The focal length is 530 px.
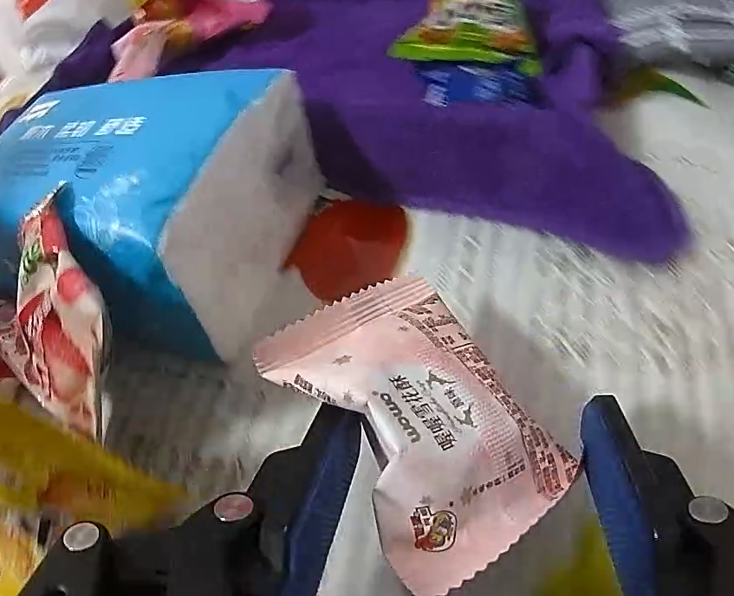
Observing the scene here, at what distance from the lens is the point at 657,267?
0.16 meters

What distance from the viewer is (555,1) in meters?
0.25

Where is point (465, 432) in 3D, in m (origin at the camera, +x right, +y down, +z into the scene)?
(0.018, 0.026, 0.099)

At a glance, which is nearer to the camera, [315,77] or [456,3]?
[456,3]

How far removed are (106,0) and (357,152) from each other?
1.171ft

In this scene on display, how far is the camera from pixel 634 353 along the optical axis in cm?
14.2

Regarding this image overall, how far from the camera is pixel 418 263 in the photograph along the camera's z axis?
0.18 m

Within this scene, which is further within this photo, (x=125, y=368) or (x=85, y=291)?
(x=125, y=368)

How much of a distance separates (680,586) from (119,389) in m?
0.17

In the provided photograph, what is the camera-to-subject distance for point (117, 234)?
13.5 centimetres

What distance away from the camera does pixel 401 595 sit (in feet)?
0.38

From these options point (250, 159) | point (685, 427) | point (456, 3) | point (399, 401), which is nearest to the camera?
point (399, 401)

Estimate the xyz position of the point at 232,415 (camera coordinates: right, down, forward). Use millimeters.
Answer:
(-42, 36, 158)

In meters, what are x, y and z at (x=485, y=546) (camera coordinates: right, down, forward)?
(0.022, 0.051, 0.099)

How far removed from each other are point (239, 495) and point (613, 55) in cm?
21.0

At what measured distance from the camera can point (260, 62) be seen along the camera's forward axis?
30.0 centimetres

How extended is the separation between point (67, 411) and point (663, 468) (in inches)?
6.02

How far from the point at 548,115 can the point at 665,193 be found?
0.169ft

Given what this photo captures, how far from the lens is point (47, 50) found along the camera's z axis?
42.6cm

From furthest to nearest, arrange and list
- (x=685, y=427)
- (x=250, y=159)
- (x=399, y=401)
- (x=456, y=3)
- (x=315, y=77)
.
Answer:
(x=315, y=77), (x=456, y=3), (x=250, y=159), (x=685, y=427), (x=399, y=401)

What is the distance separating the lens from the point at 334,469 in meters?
0.10

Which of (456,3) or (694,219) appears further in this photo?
(456,3)

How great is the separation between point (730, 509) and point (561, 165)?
12.4 cm
